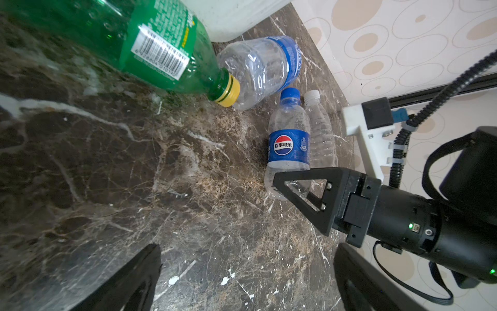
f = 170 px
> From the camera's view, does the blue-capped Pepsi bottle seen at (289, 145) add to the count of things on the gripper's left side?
no
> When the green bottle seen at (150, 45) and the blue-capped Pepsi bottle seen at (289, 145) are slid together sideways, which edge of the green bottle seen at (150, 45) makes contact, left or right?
right
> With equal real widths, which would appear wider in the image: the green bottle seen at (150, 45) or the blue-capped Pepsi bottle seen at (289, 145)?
the green bottle
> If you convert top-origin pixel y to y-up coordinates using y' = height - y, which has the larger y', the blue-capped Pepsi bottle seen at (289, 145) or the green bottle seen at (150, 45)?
the green bottle
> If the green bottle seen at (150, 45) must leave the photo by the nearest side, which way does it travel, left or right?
left
